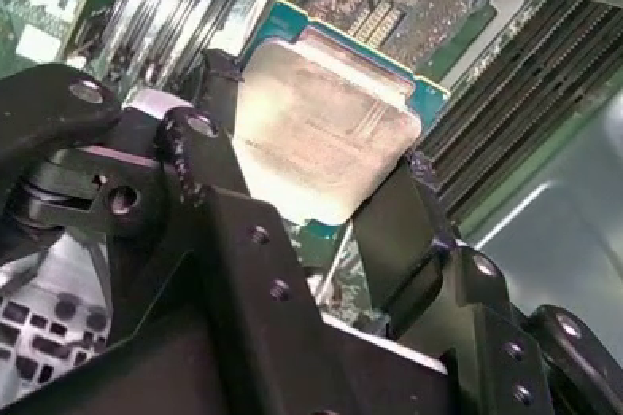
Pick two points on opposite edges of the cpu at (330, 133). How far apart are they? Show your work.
True span ≈ 4.1 cm
Opposite edges: (239, 79), (391, 169)
Apparent span = √((391 - 239)² + (169 - 79)²) = 177 px
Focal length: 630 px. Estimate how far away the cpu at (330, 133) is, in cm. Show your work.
Distance from the camera = focal length × true span / apparent span = 630 × 4.1 / 177 = 14.6 cm
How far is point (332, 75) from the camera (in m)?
0.138
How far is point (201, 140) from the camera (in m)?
0.110
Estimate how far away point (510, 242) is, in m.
0.245
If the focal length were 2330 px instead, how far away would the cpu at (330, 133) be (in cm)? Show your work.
Distance from the camera = focal length × true span / apparent span = 2330 × 4.1 / 177 = 54.0 cm
